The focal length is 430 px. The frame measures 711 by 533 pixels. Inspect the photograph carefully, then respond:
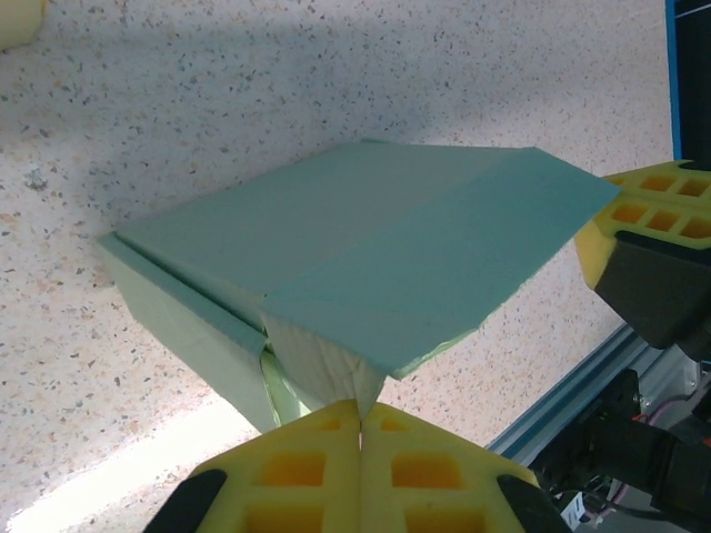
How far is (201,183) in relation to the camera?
216 mm

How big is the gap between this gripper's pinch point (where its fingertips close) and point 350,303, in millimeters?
27

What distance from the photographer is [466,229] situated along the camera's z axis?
132mm

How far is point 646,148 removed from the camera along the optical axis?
0.495 m

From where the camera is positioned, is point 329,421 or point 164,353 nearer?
point 329,421

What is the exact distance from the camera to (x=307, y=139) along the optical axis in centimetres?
24.8

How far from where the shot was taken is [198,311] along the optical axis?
0.133m

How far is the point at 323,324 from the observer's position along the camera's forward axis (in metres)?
0.098

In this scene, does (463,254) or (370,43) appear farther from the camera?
(370,43)

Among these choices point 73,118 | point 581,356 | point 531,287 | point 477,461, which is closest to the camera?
point 477,461

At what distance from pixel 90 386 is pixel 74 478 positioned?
0.041 m

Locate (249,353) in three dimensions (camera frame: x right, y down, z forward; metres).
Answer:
(-0.028, 0.024, 0.116)

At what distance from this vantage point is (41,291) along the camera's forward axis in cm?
18.1

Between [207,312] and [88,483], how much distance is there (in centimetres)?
13.2

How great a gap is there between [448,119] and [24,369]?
28.6cm

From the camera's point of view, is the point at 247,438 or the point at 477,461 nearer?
the point at 477,461

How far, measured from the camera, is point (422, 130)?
0.976ft

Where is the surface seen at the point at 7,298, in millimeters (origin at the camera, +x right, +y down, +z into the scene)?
(-142, 13, 175)

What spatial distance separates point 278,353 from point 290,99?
0.564ft

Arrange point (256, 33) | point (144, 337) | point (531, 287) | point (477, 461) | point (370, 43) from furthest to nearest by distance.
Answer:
point (531, 287) > point (370, 43) > point (256, 33) > point (144, 337) > point (477, 461)

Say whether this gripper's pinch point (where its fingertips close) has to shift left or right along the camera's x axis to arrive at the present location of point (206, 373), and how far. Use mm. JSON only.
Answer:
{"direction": "left", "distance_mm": 55}

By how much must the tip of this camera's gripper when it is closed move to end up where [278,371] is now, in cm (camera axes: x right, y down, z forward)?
(-2.2, -0.5, 2.5)

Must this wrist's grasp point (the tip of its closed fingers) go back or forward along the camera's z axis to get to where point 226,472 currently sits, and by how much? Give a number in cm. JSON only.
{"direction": "back", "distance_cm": 3.1}

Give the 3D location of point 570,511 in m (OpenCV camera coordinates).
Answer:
(0.228, 0.260, 0.453)

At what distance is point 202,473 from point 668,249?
15.3 cm

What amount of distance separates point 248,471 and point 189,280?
92mm

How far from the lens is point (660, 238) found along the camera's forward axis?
146 millimetres
